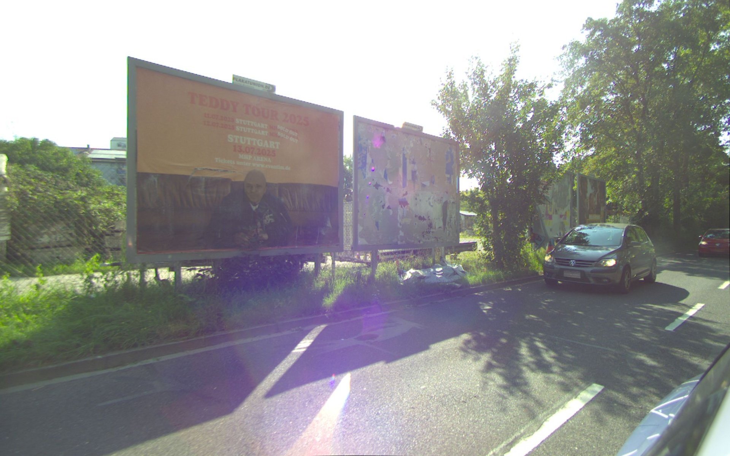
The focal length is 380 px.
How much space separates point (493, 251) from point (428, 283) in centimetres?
422

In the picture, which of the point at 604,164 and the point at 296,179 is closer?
the point at 296,179

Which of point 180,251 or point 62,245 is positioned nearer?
point 180,251

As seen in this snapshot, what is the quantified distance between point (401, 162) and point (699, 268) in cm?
1180

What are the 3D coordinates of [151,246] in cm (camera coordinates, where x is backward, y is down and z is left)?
(-540, 31, 299)

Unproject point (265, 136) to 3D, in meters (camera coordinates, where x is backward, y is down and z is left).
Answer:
(-6.55, -1.46, 1.64)

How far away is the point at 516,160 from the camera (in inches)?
434

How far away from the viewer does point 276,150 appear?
6.70 m

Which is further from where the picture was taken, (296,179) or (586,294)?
(586,294)

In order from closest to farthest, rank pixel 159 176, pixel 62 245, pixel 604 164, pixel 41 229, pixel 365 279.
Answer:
1. pixel 159 176
2. pixel 365 279
3. pixel 41 229
4. pixel 62 245
5. pixel 604 164

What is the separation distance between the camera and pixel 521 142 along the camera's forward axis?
10291 millimetres

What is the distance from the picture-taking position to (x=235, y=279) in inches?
245

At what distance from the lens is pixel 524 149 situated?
10.8m

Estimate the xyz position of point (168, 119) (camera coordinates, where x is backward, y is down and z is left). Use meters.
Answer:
(-5.56, -1.48, 2.82)

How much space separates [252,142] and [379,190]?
3040 mm

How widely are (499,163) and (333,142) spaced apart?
531cm

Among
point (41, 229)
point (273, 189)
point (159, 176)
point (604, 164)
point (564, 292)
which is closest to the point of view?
point (159, 176)

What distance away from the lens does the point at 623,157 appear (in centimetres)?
2892

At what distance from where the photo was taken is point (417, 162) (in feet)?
29.8

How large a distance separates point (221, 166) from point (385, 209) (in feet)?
12.2

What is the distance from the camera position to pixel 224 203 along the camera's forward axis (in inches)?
239

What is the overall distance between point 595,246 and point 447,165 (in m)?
3.96

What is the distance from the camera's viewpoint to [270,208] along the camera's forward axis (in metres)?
6.52
